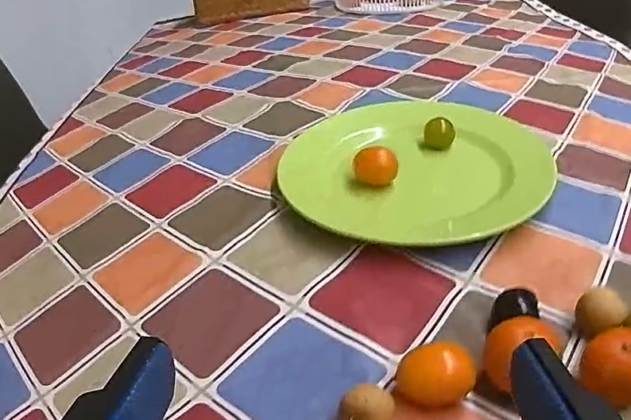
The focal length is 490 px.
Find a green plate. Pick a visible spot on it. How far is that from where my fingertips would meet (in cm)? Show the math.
Where the fingertips would meet: at (341, 340), depth ≈ 13.1 cm
Green plate: at (475, 221), depth ≈ 31.1 cm
Forward = object depth - fingertip depth = 31.1 - 13.1 = 18.0 cm
Right of the fingertips ≈ 8.7 cm
Down from the fingertips ≈ -2.9 cm
Total distance = √(forward² + right² + down²) = √(18.0² + 8.7² + (-2.9)²) = 20.2 cm
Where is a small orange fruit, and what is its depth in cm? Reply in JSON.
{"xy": [376, 166], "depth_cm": 36.3}
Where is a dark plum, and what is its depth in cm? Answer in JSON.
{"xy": [515, 306], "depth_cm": 24.2}
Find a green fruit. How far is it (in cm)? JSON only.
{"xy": [437, 132], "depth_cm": 40.8}
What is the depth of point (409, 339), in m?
0.257
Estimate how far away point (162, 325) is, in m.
0.280
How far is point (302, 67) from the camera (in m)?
0.646
